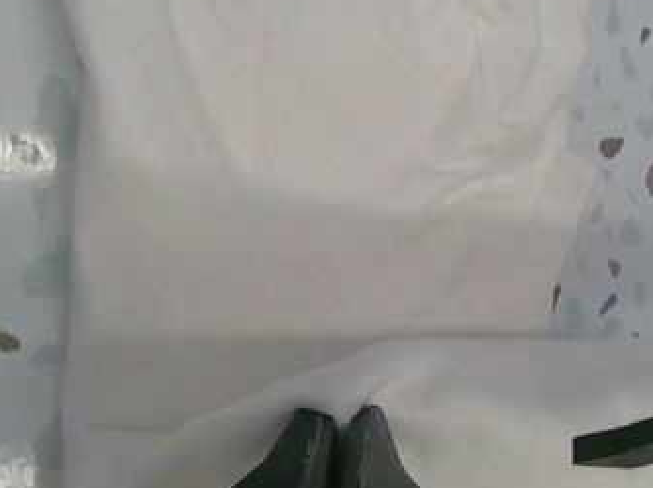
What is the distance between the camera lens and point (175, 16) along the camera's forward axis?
0.905ft

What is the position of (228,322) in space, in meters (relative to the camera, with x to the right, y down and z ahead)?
(-0.036, 0.030, 0.290)

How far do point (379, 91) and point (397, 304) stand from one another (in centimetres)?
9.0

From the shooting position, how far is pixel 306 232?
0.30m

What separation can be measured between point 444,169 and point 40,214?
0.544 feet

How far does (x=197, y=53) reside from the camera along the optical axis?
0.920 feet

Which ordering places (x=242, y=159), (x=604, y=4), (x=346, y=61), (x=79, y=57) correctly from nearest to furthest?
(x=79, y=57) < (x=242, y=159) < (x=346, y=61) < (x=604, y=4)

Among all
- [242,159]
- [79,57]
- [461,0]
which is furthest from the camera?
[461,0]

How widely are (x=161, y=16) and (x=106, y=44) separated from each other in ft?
0.07

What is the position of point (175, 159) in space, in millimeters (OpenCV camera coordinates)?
(-53, -29, 277)

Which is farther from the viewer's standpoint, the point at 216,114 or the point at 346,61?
the point at 346,61

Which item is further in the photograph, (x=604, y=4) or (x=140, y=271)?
(x=604, y=4)

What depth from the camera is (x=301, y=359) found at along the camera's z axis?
0.30 metres

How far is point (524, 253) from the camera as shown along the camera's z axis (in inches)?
14.19

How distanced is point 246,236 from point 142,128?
5.4 cm

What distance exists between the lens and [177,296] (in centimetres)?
28.1

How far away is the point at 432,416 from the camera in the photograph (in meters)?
0.16

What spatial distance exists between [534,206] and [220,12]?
0.17 m

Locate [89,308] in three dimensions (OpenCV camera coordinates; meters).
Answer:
(-0.080, 0.022, 0.265)

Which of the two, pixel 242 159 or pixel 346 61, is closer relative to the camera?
pixel 242 159

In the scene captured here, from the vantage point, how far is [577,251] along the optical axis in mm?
392

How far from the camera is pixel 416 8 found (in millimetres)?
328

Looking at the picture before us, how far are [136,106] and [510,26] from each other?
179 millimetres
